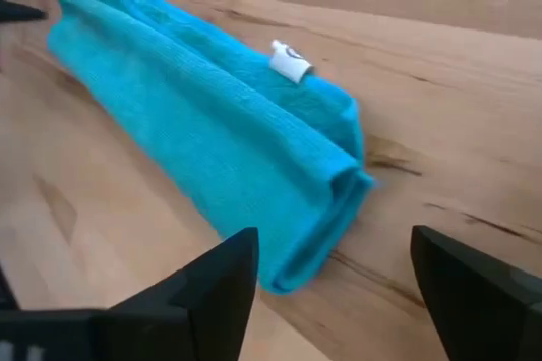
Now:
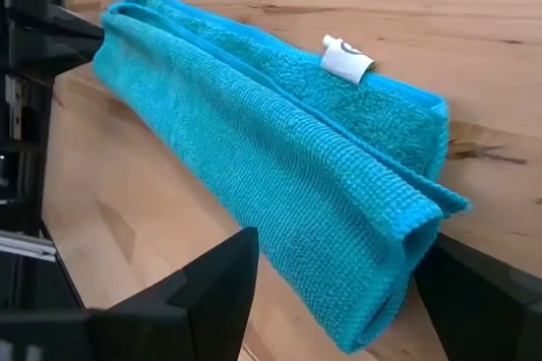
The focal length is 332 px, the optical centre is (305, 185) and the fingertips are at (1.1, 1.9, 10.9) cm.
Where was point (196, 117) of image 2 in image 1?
[152, 94]
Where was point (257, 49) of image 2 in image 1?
[216, 45]
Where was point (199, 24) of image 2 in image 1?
[161, 15]
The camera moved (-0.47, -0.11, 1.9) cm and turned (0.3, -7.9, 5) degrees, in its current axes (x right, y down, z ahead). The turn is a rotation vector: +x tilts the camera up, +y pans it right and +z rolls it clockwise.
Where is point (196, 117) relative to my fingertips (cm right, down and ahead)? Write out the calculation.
Match in image 1: (152, 94)
Lens distortion: small
With the camera's turn undone = (152, 94) rotated by (-0.3, 7.9, -5) degrees = (198, 112)
Disparity in y = 112 - 117 = -5 px, too small to triangulate
Depth by eye ~ 16.5 cm
Right of the camera = (x - centre x) * depth / focal length = (196 - 305) * 16.5 / 332 = -5.4 cm
Down from the camera = (y - centre y) * depth / focal length = (117 - 185) * 16.5 / 332 = -3.4 cm
Offset = (right, down, depth) - fingertips = (-5.4, -3.4, 16.5) - (1.1, 1.9, 10.9) = (-6.5, -5.3, 5.6) cm
Between the fingers? no
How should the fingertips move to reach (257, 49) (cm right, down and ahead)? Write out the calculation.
Match in image 1: (216, 45)
Lens distortion: small
With the camera's turn undone = (216, 45) rotated by (-0.3, 7.9, -5) degrees = (252, 57)
Disparity in y = 57 - 49 = 8 px, too small to triangulate
Depth by eye ~ 15.2 cm
Right of the camera = (x - centre x) * depth / focal length = (257 - 305) * 15.2 / 332 = -2.2 cm
Down from the camera = (y - centre y) * depth / focal length = (49 - 185) * 15.2 / 332 = -6.2 cm
Offset = (right, down, depth) - fingertips = (-2.2, -6.2, 15.2) - (1.1, 1.9, 10.9) = (-3.3, -8.1, 4.3) cm
Between the fingers? no
